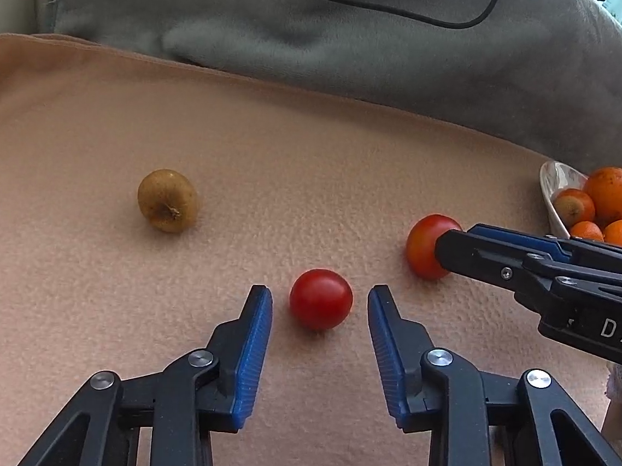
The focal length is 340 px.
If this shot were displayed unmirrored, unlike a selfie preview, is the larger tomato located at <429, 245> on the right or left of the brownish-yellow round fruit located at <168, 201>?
right
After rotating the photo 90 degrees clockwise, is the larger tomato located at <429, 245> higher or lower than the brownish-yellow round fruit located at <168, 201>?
lower
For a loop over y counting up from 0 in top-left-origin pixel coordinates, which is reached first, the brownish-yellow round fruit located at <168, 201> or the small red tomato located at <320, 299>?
the brownish-yellow round fruit
